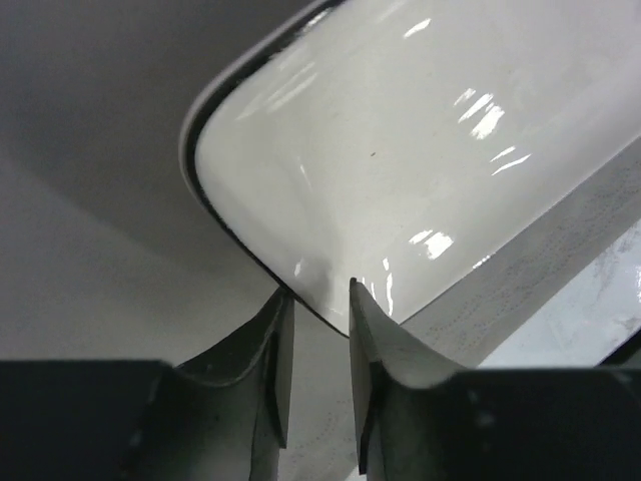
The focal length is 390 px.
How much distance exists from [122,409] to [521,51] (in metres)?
0.18

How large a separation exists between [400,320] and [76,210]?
0.525ft

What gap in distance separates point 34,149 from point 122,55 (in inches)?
1.56

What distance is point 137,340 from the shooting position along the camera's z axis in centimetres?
16.2

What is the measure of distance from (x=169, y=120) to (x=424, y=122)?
97 mm

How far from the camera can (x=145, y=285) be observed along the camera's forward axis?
153 millimetres

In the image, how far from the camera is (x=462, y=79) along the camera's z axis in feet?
0.51

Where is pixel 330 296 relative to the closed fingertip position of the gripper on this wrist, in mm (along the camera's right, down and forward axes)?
(3, 6, 32)

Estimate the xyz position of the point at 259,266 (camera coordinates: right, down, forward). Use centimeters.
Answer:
(-2.8, 1.0, 16.8)

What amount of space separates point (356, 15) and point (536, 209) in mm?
153

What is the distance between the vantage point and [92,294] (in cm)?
14.6

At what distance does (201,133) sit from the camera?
12.9 cm

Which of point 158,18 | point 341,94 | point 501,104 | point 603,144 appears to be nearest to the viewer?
point 158,18

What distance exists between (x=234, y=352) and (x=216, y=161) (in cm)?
7.5

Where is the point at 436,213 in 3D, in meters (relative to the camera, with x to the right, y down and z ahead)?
(0.052, -0.013, 0.185)

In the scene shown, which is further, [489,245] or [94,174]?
[489,245]

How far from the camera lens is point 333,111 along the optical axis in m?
0.14

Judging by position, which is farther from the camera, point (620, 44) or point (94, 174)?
point (620, 44)

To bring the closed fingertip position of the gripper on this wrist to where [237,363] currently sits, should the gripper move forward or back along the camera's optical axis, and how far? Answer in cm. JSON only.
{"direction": "back", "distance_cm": 7.5}

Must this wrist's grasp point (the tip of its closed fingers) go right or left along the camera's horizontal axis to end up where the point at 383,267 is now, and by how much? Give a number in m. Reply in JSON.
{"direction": "right", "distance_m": 0.029}

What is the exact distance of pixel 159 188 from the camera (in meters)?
0.14

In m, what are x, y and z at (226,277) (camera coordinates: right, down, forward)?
(-0.042, 0.015, 0.165)

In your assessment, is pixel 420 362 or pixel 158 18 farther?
pixel 158 18

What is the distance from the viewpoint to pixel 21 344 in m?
0.14

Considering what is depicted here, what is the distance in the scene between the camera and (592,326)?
1.108ft

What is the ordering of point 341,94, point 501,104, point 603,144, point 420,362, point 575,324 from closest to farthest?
point 420,362 → point 341,94 → point 501,104 → point 603,144 → point 575,324

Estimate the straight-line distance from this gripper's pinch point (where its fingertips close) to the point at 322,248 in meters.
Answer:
0.03
